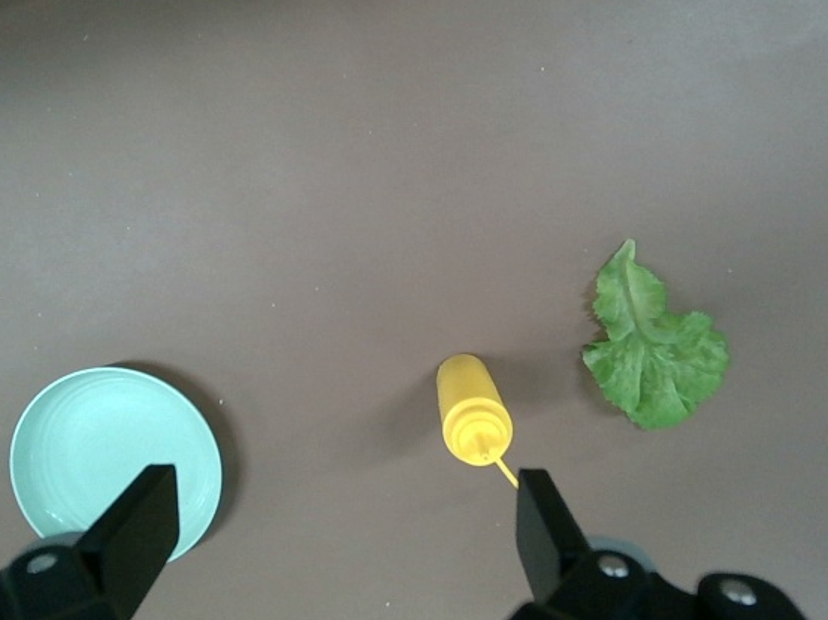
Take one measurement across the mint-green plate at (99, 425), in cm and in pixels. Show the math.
Actual size ~ 19.5 cm
Edges: (12, 440), (219, 477)
Apparent size = sqrt((219 - 12)**2 + (477 - 440)**2) = 210 px
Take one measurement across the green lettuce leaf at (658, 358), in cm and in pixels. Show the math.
Actual size ~ 13.6 cm
Edges: (597, 296), (701, 401)
Apparent size = sqrt((701 - 597)**2 + (401 - 296)**2) = 148 px
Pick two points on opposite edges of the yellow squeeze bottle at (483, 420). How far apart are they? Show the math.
Actual size ~ 4.5 cm
Edges: (443, 426), (508, 417)
Apparent size = sqrt((508 - 443)**2 + (426 - 417)**2) = 66 px
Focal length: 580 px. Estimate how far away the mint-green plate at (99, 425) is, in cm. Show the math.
Depth = focal length * actual size / apparent size = 580 * 19.5 / 210 = 53.9 cm
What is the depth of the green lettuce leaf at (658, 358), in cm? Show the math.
Depth = focal length * actual size / apparent size = 580 * 13.6 / 148 = 53.3 cm
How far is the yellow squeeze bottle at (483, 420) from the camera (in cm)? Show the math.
Depth = focal length * actual size / apparent size = 580 * 4.5 / 66 = 39.5 cm
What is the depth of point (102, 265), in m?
0.53
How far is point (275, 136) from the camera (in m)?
0.51
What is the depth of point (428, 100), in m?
0.51
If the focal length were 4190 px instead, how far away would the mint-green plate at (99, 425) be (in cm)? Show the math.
Depth = focal length * actual size / apparent size = 4190 * 19.5 / 210 = 389.1 cm
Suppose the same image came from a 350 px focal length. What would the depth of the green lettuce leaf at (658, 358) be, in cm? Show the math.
Depth = focal length * actual size / apparent size = 350 * 13.6 / 148 = 32.2 cm
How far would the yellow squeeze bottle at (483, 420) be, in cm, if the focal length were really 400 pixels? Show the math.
Depth = focal length * actual size / apparent size = 400 * 4.5 / 66 = 27.3 cm
